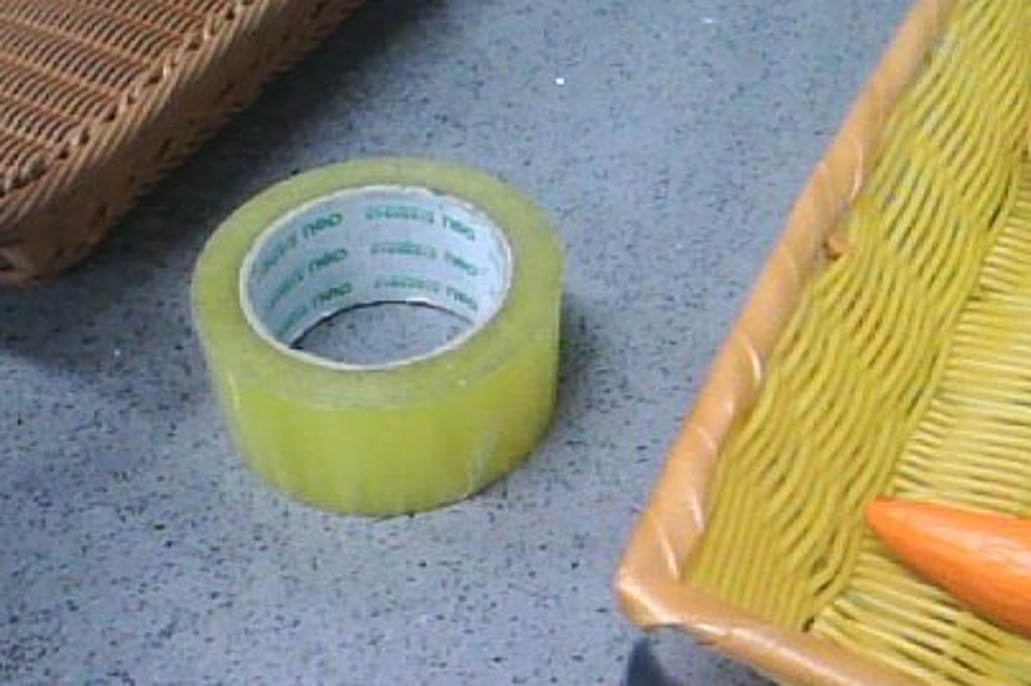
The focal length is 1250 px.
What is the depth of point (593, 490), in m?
0.37
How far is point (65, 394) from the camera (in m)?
0.42
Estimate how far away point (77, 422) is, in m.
0.41
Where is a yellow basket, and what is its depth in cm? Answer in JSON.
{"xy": [948, 337], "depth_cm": 38.1}
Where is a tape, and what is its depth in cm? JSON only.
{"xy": [404, 434], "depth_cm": 34.8}
